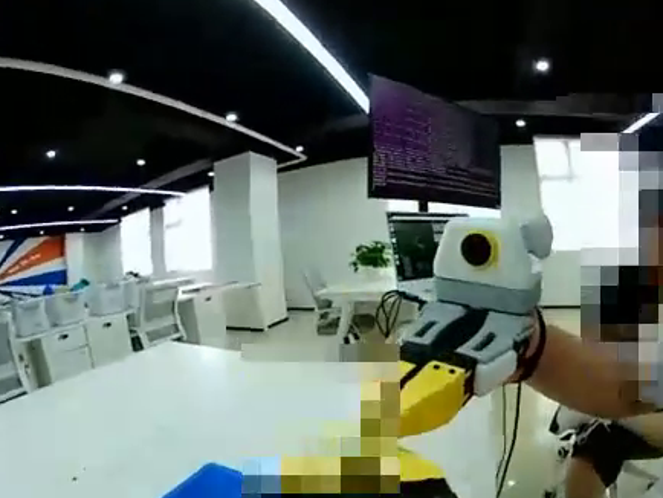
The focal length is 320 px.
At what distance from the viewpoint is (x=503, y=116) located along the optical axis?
3646mm

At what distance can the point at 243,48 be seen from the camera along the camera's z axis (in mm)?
2380

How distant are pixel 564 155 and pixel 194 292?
5.07 meters

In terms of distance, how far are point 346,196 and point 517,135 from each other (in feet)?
9.22

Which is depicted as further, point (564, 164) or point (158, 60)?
point (564, 164)

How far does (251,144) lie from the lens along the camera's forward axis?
450.5 cm

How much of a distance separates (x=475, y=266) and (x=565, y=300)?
470.7 centimetres

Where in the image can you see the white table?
(58, 457)

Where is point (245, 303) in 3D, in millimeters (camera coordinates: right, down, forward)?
(-1173, 706, 4200)

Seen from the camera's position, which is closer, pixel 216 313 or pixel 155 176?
pixel 216 313

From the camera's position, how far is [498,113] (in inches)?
134.01

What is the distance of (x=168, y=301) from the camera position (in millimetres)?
2590

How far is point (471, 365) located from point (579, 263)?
478.4cm

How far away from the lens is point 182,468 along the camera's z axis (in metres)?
0.38

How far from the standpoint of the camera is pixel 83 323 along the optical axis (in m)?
1.80

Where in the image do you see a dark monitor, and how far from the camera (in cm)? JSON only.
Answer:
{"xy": [433, 151], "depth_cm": 92.7}

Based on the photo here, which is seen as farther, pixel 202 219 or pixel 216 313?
pixel 202 219

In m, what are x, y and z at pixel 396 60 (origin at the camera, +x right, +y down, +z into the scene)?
(0.580, -1.875, 2.724)

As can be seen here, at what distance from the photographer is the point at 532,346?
222 mm
